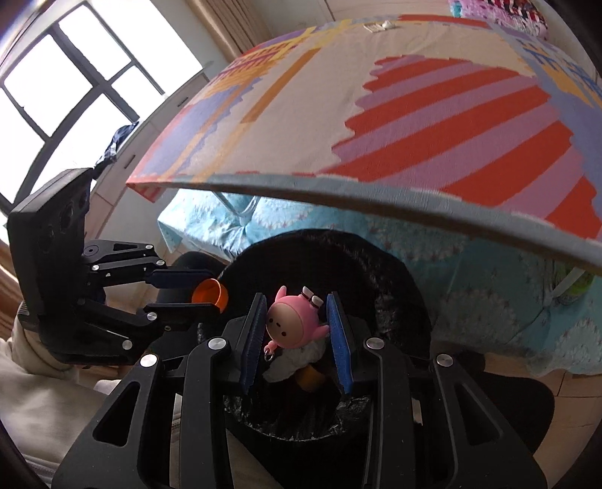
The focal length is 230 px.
What's the camera's distance to the spot at pixel (310, 99)?
Answer:
Approx. 17.5 cm.
Distance of the spot at pixel (214, 67) from the lens?
Answer:
Approx. 128.0 cm.
Compute the depth of the spot at pixel (309, 120) in camera coordinates.
Answer:
Approx. 15.9 cm.
